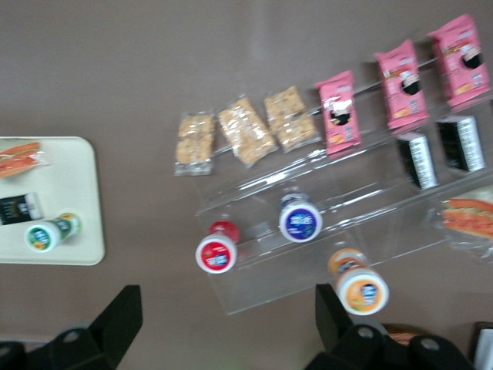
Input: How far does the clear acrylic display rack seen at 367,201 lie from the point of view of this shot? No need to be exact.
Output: Depth: 22 inches.
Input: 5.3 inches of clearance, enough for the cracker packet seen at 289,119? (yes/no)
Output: yes
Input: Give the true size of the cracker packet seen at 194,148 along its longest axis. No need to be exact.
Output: Looks like 4 inches.
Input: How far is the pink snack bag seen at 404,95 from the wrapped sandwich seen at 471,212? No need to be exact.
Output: Estimated: 8 inches.
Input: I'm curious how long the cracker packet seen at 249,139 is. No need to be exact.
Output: around 4 inches
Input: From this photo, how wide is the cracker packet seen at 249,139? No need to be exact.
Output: My estimate is 3 inches.
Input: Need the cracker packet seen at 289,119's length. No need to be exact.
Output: It measures roughly 4 inches.
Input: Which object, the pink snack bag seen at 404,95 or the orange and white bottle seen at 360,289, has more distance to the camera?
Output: The pink snack bag is the farther one.
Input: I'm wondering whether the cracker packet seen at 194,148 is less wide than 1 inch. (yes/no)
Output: no
